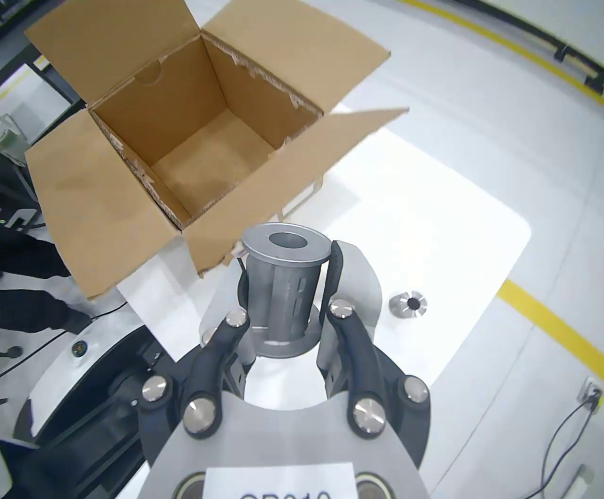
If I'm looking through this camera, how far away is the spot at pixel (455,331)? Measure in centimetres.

approximately 35.0 centimetres

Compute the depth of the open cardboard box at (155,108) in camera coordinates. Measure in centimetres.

approximately 41.9 centimetres

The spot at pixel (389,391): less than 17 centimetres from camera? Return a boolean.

true

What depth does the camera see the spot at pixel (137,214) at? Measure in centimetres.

approximately 26.4 centimetres

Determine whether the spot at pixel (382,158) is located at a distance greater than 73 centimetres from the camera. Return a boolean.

false

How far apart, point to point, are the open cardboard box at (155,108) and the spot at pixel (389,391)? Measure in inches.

approximately 21.7 inches

